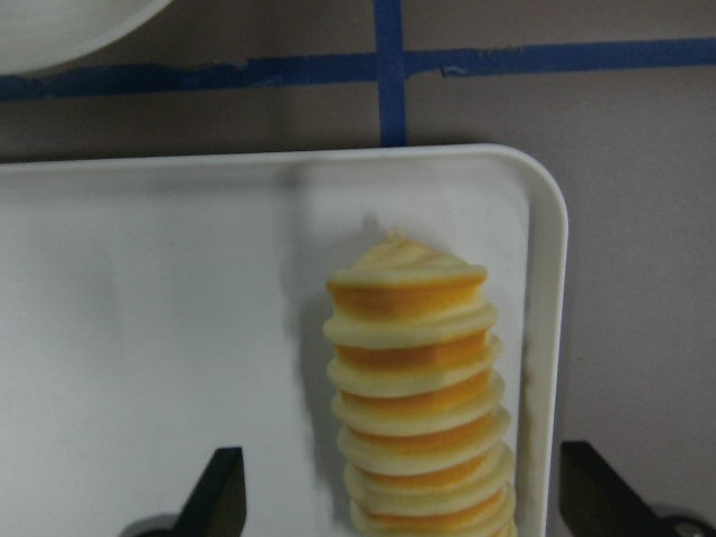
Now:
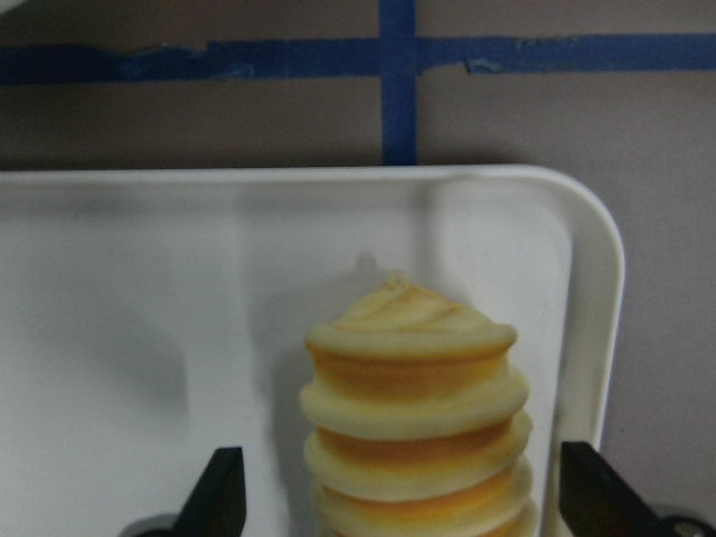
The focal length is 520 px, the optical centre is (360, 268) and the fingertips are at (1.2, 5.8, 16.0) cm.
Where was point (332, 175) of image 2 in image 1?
[344, 155]
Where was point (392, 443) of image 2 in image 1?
[395, 351]
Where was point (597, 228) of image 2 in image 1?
[546, 192]
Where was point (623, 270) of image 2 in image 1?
[567, 224]
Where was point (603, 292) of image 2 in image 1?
[554, 243]
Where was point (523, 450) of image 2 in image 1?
[494, 362]
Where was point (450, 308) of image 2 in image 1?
[435, 254]
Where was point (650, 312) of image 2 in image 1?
[593, 260]
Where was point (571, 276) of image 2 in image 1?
[529, 232]
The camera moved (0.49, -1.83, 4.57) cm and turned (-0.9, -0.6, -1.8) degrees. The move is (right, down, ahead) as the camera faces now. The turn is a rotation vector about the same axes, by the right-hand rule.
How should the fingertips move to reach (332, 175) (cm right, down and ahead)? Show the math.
Same point in image 1: (344, 155)
Lens distortion: small
Without the rotation = (344, 155) rotated by (0.9, 0.6, 1.8) degrees = (353, 146)
Disparity in y = 146 - 175 = -29 px
Pixels from centre = 146 - 268 = -122 px
Depth = (focal length * move down - pixels from centre * move ahead) / disparity = (520 * (-1.83) - (-122) * 4.57) / (-29) = (-951.6 - (-557.54)) / (-29) = -394.06 / (-29) = 13.6 cm
Right of the camera = (x - centre x) * depth / focal length = (332 - 360) * 13.6 / 520 = -0.7 cm
Down from the camera = (y - centre y) * depth / focal length = (175 - 268) * 13.6 / 520 = -2.4 cm
From the fingertips = (right, down, depth) - fingertips = (-0.7, -2.4, 13.6) - (1.2, 5.8, 16.0) = (-1.9, -8.2, -2.4) cm
Between the fingers? no
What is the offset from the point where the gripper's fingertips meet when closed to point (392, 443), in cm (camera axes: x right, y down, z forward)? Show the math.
Same point in image 1: (395, 351)
Lens distortion: small
Without the rotation = (395, 351) rotated by (0.9, 0.6, 1.8) degrees = (398, 344)
Disparity in y = 344 - 443 = -99 px
Pixels from centre = 344 - 268 = 76 px
Depth = (focal length * move down - pixels from centre * move ahead) / disparity = (520 * (-1.83) - 76 * 4.57) / (-99) = (-951.6 - 347.32) / (-99) = -1298.92 / (-99) = 13.1 cm
Right of the camera = (x - centre x) * depth / focal length = (392 - 360) * 13.1 / 520 = 0.8 cm
Down from the camera = (y - centre y) * depth / focal length = (443 - 268) * 13.1 / 520 = 4.4 cm
From the fingertips = (right, down, depth) - fingertips = (0.8, 4.4, 13.1) - (1.2, 5.8, 16.0) = (-0.4, -1.4, -2.9) cm
Between the fingers? maybe
